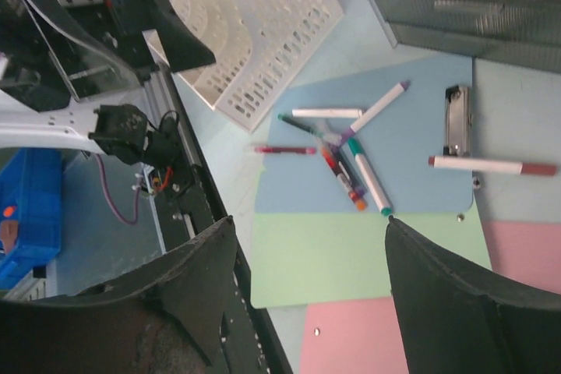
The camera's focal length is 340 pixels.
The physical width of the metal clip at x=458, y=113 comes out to 3cm.
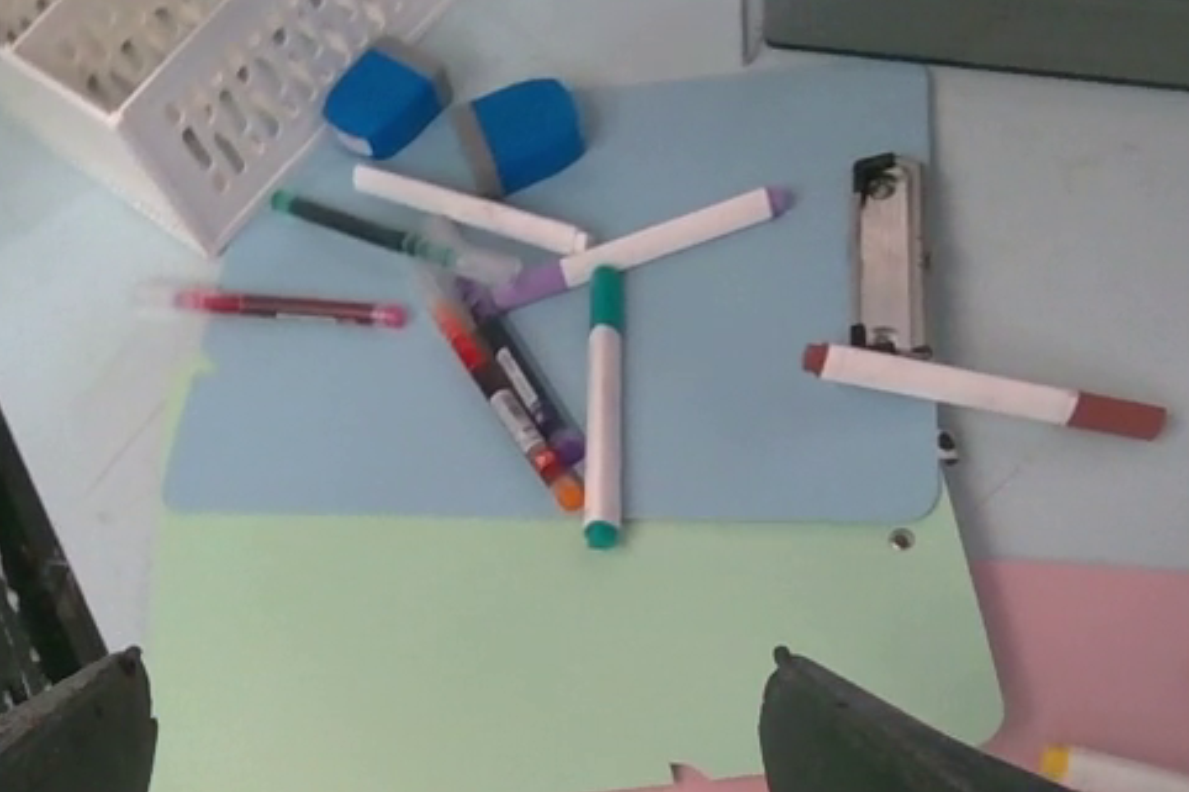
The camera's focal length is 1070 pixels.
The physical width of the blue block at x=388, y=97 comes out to 6cm.
